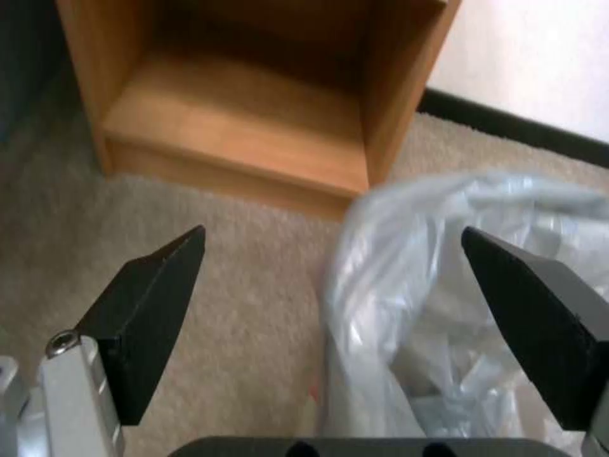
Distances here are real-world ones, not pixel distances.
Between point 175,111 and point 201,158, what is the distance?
0.237 feet

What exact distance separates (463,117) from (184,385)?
2.380ft

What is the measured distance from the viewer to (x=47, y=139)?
43.5 cm

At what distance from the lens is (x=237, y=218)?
0.458 meters

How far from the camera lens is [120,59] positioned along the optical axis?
0.420m

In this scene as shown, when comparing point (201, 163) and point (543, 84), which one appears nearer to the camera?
point (201, 163)

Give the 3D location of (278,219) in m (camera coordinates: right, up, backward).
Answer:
(-0.040, 0.011, -0.472)

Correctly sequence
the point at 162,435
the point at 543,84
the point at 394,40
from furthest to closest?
the point at 543,84, the point at 394,40, the point at 162,435

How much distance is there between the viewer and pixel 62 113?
461mm

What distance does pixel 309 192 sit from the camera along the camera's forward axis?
0.463 metres

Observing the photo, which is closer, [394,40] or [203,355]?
[203,355]

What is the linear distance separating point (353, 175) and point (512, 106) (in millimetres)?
510

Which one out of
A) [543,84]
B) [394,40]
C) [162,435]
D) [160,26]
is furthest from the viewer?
[543,84]

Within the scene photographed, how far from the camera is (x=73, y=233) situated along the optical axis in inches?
15.27

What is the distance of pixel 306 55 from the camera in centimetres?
59.3

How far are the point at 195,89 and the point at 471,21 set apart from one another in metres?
0.541

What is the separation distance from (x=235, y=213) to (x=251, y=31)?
29.5cm

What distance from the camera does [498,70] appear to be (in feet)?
2.200

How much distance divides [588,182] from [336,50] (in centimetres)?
68.4

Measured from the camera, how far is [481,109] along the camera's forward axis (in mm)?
724

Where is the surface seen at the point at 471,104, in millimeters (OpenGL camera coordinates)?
(387, 219, -717)

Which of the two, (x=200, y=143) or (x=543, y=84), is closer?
(x=200, y=143)

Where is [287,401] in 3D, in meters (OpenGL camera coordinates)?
(-0.020, -0.149, -0.359)
